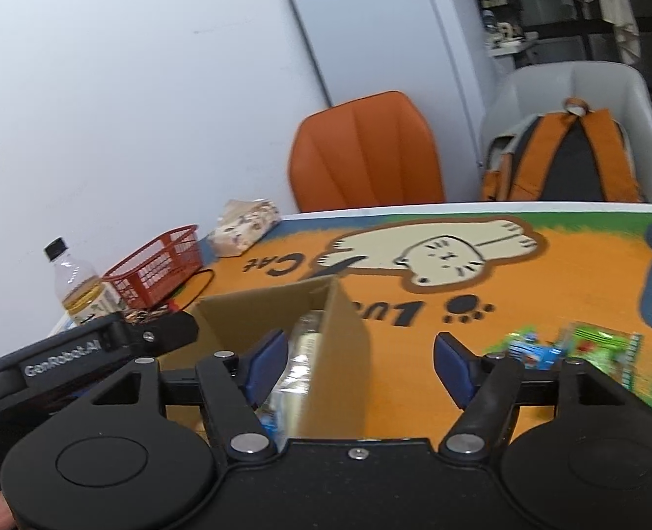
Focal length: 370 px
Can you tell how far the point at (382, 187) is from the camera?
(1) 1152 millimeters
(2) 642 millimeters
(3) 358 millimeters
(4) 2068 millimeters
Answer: 1
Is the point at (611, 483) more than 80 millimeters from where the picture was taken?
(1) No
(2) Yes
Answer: 1
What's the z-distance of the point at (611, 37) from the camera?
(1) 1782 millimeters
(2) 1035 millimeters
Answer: 1
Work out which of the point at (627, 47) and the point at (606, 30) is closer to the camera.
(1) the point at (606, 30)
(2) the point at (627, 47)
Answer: 2
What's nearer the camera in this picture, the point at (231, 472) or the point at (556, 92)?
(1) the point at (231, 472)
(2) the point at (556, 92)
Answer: 1
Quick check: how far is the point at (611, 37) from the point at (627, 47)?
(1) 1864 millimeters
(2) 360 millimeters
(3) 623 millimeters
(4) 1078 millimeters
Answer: 3
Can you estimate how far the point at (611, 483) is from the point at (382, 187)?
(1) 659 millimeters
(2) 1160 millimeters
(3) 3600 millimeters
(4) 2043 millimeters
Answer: 2
